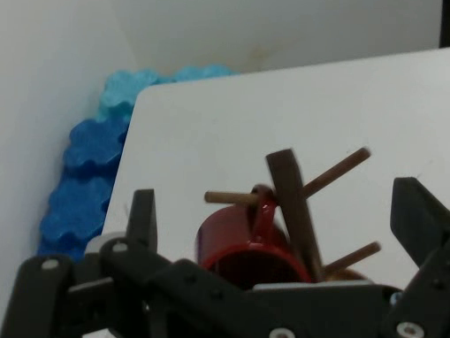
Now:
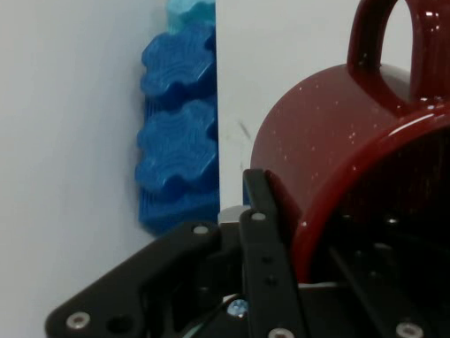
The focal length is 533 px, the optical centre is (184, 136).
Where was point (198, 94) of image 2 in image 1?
[104, 174]
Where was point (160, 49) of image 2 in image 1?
[85, 131]
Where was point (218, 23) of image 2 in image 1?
[131, 127]
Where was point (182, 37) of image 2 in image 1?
[104, 126]
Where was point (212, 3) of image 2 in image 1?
[132, 107]
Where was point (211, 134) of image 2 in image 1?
[104, 207]
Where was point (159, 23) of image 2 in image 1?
[92, 106]
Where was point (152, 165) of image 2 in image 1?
[55, 220]
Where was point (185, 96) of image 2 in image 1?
[94, 173]
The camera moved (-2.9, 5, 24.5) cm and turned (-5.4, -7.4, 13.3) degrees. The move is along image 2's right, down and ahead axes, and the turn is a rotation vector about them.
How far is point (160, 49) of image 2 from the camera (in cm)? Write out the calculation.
Same point in image 1: (85, 131)
Lens distortion: small
Without the rotation = (85, 131) rotated by (5.4, 7.4, -13.3) degrees = (150, 96)
Shift in y = 96 - 49 = 47 px
Pixels from centre = 96 - 136 = -40 px
Depth = (focal length * move down - pixels from centre * move ahead) / shift = (533 * 5 - (-40) * 24.5) / 47 = (2665 - (-980)) / 47 = 3645 / 47 = 77.6 cm
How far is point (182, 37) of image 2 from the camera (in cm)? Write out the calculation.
Same point in image 1: (104, 126)
Lens distortion: small
Without the rotation = (104, 126) rotated by (5.4, 7.4, -13.3) degrees = (167, 87)
Shift in y = 87 - 37 = 50 px
Pixels from centre = 87 - 136 = -49 px
Depth = (focal length * move down - pixels from centre * move ahead) / shift = (533 * 5 - (-49) * 24.5) / 50 = (2665 - (-1200.5)) / 50 = 3865.5 / 50 = 77.3 cm
